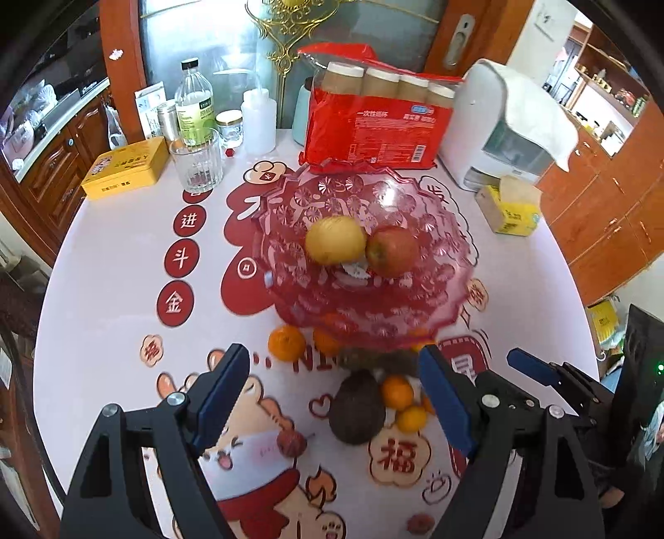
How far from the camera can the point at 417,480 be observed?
22.4 cm

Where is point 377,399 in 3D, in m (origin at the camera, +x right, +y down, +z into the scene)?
(0.046, 0.116, 0.228)

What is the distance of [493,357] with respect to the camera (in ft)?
1.027

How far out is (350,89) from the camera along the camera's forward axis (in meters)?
0.294

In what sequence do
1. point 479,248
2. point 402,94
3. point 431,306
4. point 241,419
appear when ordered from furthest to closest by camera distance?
point 479,248 → point 402,94 → point 431,306 → point 241,419

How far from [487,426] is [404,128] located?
1.473 ft

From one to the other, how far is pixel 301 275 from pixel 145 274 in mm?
223

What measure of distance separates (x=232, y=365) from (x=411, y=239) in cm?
27.2

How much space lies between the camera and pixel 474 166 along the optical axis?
410 mm

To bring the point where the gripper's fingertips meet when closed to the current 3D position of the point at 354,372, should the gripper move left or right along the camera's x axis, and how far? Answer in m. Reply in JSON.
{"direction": "right", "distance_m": 0.025}

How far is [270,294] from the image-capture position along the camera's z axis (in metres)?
0.307

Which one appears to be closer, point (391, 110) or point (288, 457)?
point (288, 457)

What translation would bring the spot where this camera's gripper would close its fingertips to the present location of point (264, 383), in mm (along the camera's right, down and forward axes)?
(-72, 77, 127)

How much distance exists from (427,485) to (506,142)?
58.6cm

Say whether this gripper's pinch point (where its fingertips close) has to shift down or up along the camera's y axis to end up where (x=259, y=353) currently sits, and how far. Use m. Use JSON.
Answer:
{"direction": "down", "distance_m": 0.046}

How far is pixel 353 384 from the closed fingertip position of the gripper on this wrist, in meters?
0.128

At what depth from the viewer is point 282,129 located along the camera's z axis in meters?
0.484

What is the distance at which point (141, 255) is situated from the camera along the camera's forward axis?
11.78 inches

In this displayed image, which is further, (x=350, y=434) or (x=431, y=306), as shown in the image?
(x=431, y=306)

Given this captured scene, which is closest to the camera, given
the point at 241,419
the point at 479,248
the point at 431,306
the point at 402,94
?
the point at 241,419

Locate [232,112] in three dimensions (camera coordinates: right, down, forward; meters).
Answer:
(-0.190, -0.327, 0.389)

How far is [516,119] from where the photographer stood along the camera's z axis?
27.6cm

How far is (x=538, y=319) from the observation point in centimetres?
36.2

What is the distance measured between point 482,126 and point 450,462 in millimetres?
544

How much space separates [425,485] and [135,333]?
1.338 ft

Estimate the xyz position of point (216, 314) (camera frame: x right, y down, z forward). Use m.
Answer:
(-0.137, 0.039, 0.284)

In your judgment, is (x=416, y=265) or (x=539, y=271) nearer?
(x=416, y=265)
